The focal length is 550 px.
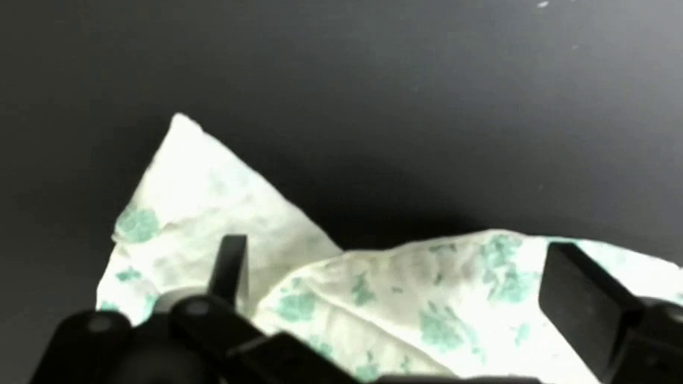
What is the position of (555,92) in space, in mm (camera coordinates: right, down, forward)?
(64, -30, 172)

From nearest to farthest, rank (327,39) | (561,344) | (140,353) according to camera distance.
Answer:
(140,353), (327,39), (561,344)

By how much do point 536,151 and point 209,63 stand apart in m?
0.106

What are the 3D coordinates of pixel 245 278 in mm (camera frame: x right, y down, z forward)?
(-25, 23, 141)

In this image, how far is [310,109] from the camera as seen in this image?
17.3cm

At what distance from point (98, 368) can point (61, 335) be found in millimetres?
14

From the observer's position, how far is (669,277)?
18.4cm

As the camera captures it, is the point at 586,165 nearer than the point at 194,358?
No

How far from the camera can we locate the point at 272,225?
0.578 feet

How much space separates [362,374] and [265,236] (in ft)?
0.180

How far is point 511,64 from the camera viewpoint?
170 mm

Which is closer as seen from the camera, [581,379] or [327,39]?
[327,39]

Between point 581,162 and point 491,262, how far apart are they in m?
0.042

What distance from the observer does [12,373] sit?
0.199 metres

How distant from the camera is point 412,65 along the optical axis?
0.169 m

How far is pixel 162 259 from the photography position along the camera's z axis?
17.6cm

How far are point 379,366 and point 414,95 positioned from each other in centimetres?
8.7

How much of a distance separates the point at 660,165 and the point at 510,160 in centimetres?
4.5

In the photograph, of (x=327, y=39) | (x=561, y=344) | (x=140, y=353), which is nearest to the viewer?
(x=140, y=353)

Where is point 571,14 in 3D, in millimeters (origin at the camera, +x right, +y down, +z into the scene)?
(67, -52, 166)

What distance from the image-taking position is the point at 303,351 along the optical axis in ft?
0.304

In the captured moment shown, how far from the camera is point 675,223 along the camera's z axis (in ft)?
0.601
